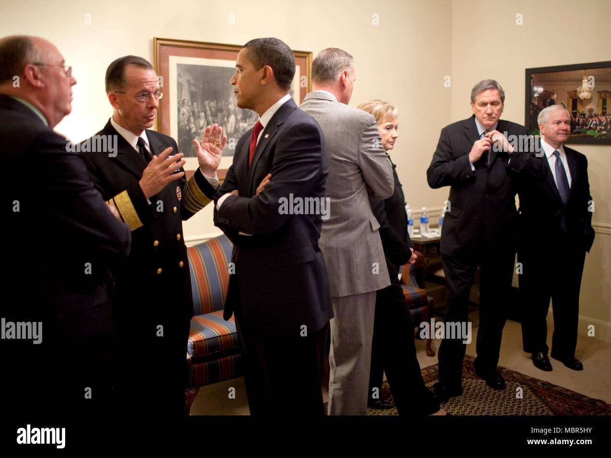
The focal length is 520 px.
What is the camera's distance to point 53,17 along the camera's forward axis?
3.39 metres

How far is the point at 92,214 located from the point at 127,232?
153 millimetres

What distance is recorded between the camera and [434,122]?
555 centimetres

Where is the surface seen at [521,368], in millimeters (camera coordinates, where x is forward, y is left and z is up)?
(3881, -1592, -1032)

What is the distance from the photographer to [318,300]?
1.92 meters

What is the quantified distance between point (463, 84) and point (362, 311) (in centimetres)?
389

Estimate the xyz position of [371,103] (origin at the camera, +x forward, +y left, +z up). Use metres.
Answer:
(3.06, -0.38, 0.73)

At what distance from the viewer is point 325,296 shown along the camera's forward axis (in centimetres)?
197

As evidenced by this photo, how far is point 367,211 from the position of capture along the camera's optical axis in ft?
7.99

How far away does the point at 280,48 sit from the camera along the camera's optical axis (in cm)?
189

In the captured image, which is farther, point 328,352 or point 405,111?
point 405,111

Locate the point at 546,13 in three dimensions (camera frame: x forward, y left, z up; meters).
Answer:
(4.67, -2.14, 1.92)

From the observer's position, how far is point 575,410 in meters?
3.20

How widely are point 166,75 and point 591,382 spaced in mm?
3707

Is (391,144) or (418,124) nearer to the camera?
(391,144)

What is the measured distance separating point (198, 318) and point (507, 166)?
7.35ft

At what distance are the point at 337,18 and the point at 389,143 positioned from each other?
86.0 inches

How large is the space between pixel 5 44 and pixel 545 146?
364 cm

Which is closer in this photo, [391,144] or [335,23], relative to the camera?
[391,144]

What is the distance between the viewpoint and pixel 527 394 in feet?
11.3

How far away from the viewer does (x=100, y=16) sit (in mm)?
3557
